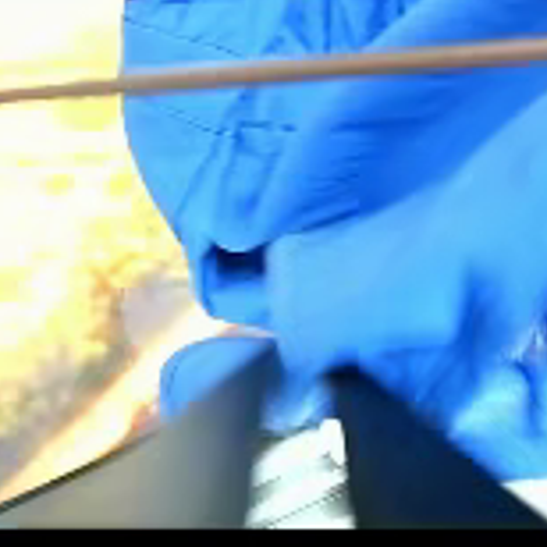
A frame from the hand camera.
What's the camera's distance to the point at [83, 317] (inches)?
14.3 in
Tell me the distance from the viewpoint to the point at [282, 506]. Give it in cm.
40.9 cm
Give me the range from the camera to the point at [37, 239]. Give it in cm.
34.8 cm
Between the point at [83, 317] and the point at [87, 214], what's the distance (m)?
0.045 m
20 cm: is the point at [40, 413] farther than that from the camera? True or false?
true
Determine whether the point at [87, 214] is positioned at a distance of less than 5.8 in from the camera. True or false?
false
